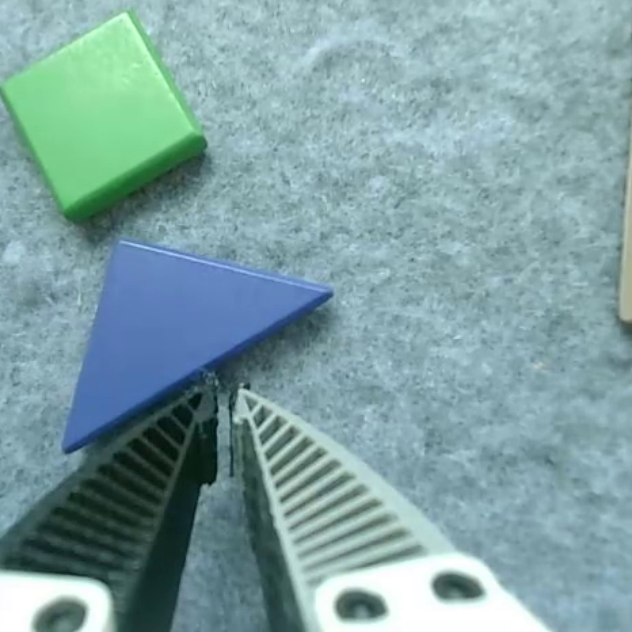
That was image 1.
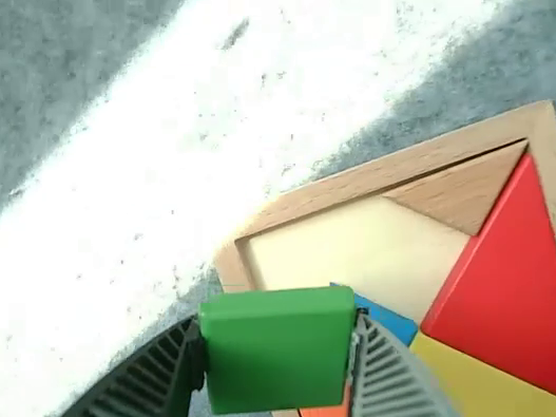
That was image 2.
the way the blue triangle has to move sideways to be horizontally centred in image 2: left.
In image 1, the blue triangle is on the left.
